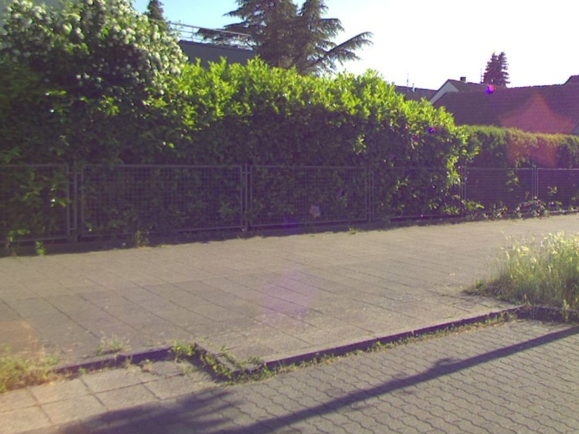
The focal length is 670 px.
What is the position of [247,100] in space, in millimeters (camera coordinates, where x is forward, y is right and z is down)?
(10219, -629, -1724)

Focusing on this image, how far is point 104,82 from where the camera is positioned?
29.2ft

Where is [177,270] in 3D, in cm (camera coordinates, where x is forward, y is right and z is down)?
(738, -118, 54)

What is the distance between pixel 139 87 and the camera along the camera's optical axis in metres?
9.24

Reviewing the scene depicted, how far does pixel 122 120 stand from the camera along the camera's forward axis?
358 inches

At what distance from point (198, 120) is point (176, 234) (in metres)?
1.58

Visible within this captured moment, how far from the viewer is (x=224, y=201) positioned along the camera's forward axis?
32.9 ft

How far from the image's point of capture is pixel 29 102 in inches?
336

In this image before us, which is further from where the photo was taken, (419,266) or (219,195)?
(219,195)

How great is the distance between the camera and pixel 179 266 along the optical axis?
760 cm

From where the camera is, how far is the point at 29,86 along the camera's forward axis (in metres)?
8.52

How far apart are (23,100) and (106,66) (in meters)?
1.05

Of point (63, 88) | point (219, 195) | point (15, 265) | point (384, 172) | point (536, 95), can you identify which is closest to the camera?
point (15, 265)

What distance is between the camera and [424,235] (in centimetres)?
1056

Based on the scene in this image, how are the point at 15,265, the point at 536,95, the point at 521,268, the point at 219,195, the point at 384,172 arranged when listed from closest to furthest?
the point at 521,268
the point at 15,265
the point at 219,195
the point at 384,172
the point at 536,95

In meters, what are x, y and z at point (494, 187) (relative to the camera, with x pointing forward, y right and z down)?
(13.95, 4.42, -0.59)

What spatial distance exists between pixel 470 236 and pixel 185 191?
451cm

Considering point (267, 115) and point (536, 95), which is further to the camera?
point (536, 95)

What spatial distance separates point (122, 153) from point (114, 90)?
3.23 feet

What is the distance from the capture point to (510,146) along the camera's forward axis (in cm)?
1397

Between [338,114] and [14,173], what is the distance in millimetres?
5019

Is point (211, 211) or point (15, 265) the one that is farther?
point (211, 211)

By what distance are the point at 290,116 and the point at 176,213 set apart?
91.8 inches
